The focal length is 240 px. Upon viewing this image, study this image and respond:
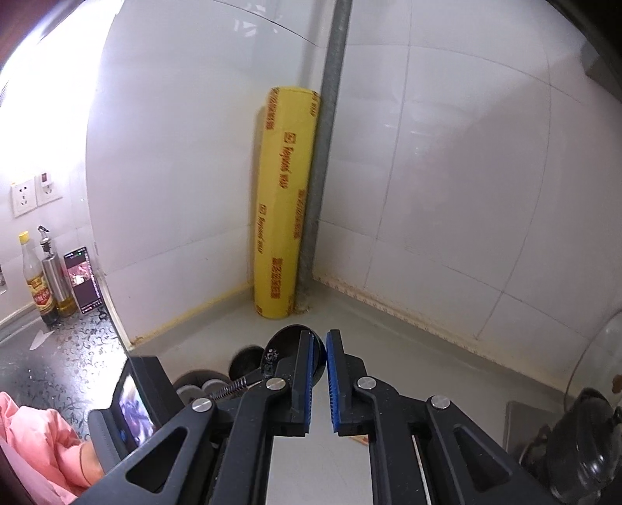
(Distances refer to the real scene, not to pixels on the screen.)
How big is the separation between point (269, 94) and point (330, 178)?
0.242m

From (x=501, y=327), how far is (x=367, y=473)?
15.19 inches

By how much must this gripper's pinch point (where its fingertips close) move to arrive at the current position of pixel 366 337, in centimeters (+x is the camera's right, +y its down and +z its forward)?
(11.5, 10.8, 37.2)

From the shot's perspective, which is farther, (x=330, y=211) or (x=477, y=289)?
(x=330, y=211)

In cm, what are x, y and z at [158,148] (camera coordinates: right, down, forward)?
(-21.9, -17.3, 25.4)

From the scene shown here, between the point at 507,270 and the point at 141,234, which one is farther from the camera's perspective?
the point at 507,270

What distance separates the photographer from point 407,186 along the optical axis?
1.382 feet

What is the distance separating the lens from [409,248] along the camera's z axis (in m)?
0.461

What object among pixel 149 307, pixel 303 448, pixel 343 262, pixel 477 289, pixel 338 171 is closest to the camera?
pixel 303 448

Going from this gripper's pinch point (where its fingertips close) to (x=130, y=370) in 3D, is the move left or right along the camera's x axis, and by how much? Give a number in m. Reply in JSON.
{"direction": "left", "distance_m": 0.150}

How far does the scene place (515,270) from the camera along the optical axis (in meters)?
0.337

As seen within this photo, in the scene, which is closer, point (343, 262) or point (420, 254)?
point (420, 254)

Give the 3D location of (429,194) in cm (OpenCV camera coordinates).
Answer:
(21.9, -14.7, 40.1)

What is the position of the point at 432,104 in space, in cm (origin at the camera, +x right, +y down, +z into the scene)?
(22.3, -31.3, 32.7)

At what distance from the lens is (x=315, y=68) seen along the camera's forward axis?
402 millimetres

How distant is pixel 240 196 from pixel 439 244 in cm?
39.2

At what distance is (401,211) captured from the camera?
0.445m

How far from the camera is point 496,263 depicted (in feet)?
1.180

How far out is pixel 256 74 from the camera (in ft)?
1.035

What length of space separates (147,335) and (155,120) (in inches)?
13.74

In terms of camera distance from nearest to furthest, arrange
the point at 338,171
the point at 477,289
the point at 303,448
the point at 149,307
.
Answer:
the point at 303,448
the point at 149,307
the point at 477,289
the point at 338,171

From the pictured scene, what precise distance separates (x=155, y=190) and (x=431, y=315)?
56.7cm

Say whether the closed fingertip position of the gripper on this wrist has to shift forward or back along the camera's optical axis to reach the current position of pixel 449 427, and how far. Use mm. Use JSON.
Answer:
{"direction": "back", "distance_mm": 81}

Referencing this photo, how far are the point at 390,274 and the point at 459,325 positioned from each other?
0.194 metres

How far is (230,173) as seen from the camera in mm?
380

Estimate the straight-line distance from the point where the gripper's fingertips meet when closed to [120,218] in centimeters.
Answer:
31.3

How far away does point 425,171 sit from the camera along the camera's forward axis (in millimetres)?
390
